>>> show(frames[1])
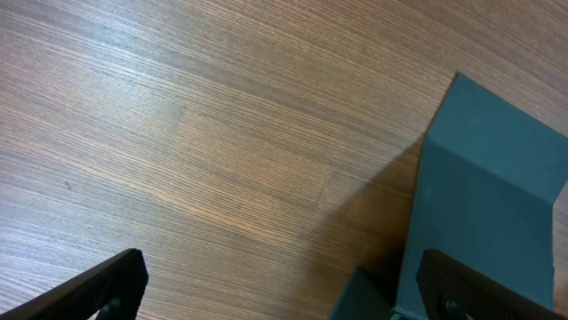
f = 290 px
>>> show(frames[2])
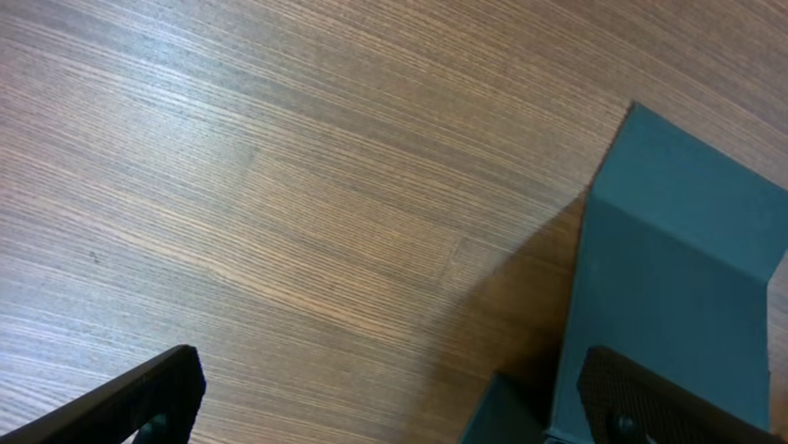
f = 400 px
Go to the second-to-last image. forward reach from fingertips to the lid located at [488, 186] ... 8.4 in
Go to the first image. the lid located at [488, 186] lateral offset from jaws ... 9.3 in to the right
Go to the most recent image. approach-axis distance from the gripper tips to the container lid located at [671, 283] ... 7.6 in
